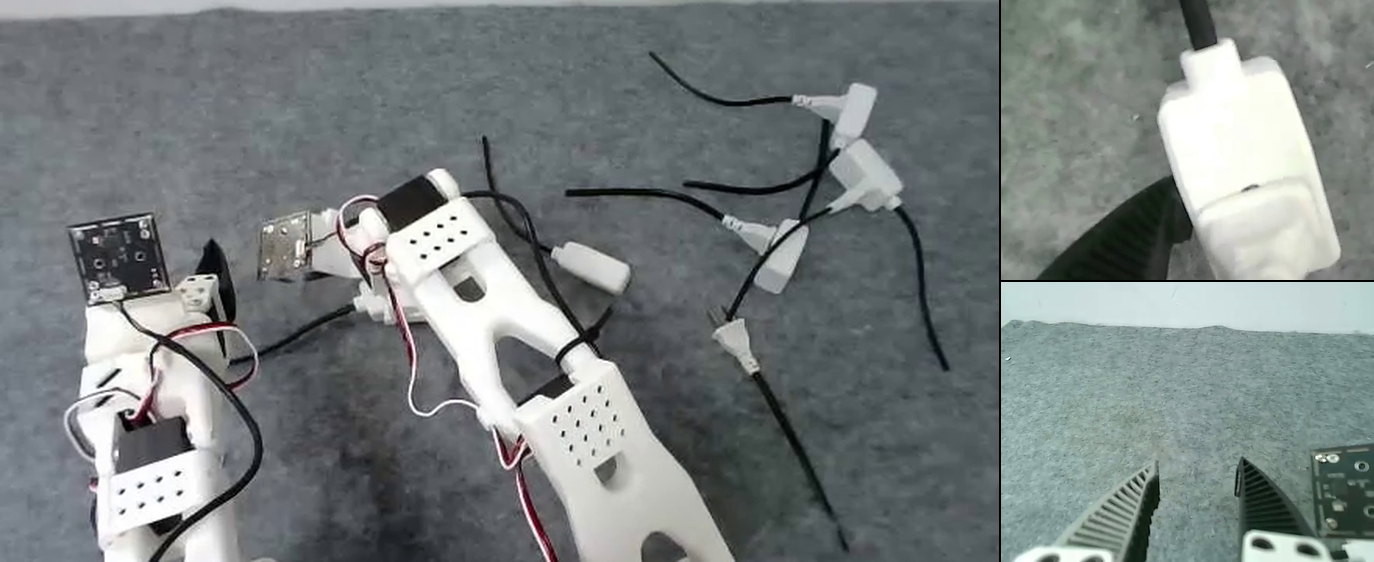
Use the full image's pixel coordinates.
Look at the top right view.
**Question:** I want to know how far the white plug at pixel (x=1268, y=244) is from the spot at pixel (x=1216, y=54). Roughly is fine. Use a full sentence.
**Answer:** In the real scene, the white plug at pixel (x=1268, y=244) and the spot at pixel (x=1216, y=54) are separated by 0.04 m, point to point.

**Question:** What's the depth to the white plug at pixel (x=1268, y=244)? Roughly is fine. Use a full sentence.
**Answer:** Looking through the camera, the white plug at pixel (x=1268, y=244) is about 0.09 m away.

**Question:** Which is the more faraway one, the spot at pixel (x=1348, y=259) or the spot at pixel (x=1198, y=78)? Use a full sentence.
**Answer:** Between the spot at pixel (x=1348, y=259) and the spot at pixel (x=1198, y=78), the more distant from the lens is the spot at pixel (x=1348, y=259).

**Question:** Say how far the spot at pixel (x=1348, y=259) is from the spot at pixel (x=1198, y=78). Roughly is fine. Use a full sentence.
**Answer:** In the real scene, the spot at pixel (x=1348, y=259) and the spot at pixel (x=1198, y=78) are separated by 0.07 m, point to point.

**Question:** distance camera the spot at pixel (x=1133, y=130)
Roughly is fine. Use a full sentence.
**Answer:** The estimated depth of the spot at pixel (x=1133, y=130) from the camera is 0.11 m.

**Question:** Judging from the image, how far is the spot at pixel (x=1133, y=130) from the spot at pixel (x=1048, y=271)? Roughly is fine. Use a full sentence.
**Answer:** The spot at pixel (x=1133, y=130) and the spot at pixel (x=1048, y=271) are 0.03 m apart.

